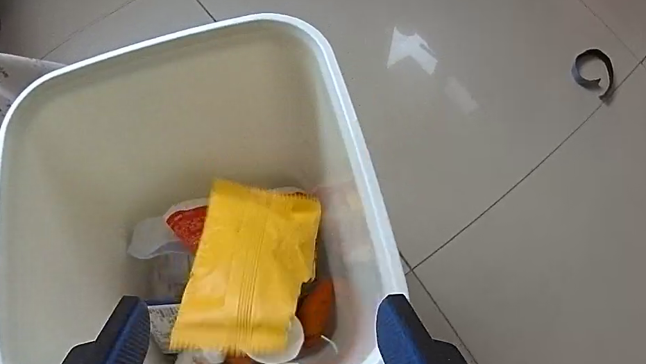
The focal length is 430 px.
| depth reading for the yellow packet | 32.9 centimetres |
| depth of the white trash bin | 31.3 centimetres |
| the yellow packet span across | 8.4 centimetres |
